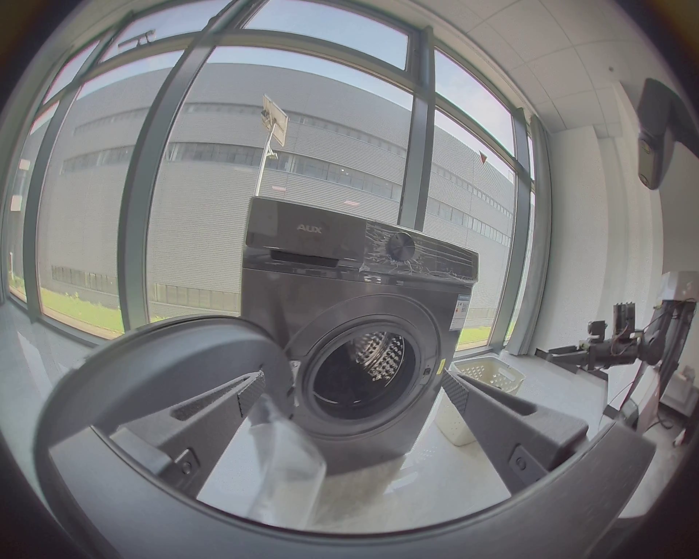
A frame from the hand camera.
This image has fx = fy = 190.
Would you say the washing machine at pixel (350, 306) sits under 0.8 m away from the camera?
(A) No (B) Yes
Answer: B
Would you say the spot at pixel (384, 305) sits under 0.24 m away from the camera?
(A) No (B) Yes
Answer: A
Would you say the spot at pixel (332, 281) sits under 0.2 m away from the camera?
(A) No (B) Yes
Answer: A
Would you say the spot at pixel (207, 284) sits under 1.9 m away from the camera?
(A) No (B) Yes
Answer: B
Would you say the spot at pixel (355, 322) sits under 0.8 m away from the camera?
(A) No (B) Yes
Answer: B
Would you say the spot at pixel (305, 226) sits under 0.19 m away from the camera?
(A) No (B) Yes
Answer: A
